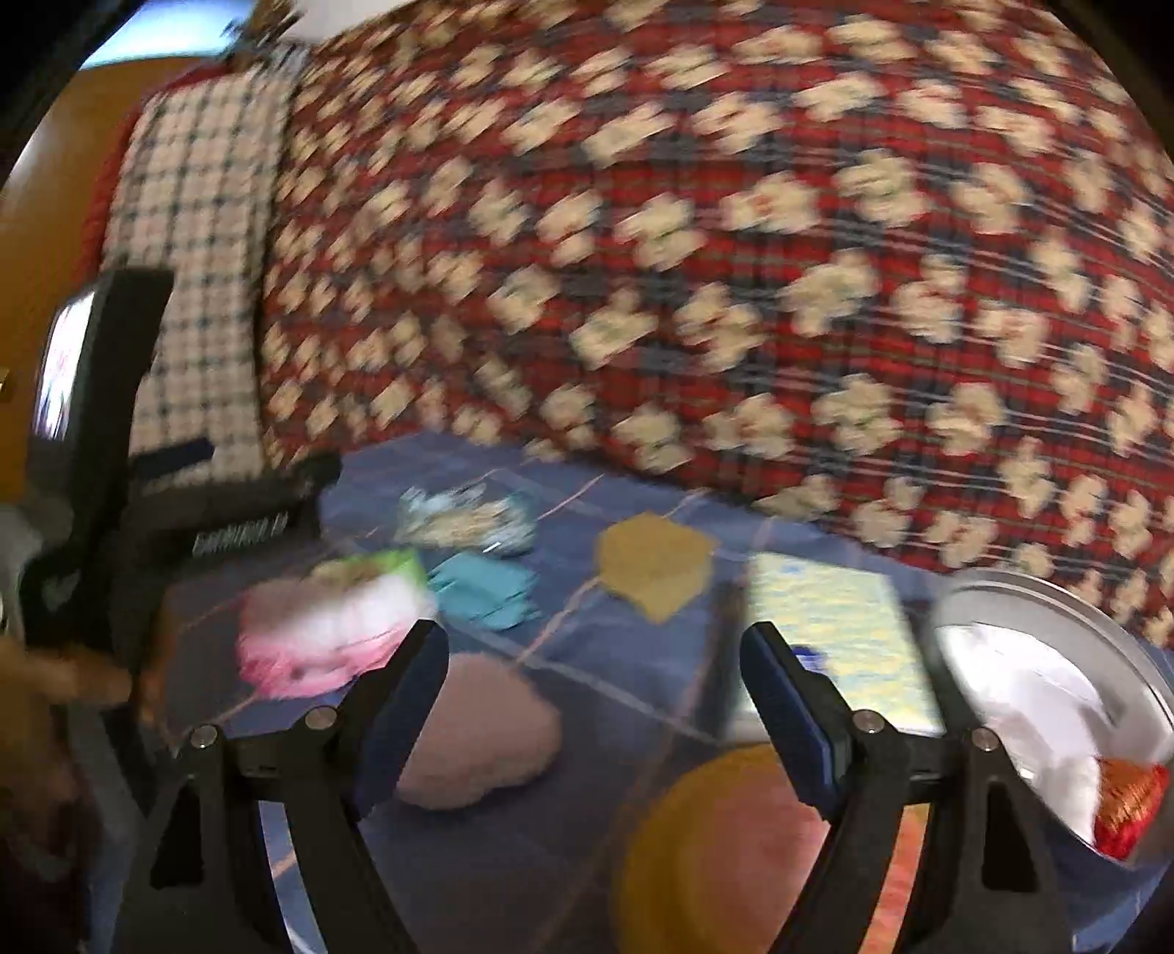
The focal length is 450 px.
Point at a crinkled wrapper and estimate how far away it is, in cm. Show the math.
Position in the image: (463, 522)
Opposite edges: (399, 510), (535, 524)
Apparent size = sqrt((535 - 399)^2 + (524 - 510)^2) = 137 px
True size: about 9.6 cm
Depth = focal length * true size / apparent size = 450 * 9.6 / 137 = 31.5 cm
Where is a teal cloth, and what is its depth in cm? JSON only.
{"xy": [485, 588], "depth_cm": 25.7}
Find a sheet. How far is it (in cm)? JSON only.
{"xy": [588, 676], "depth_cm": 22.4}
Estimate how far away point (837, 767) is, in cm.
6.2
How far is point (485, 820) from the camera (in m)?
0.141
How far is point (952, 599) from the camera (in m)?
0.232
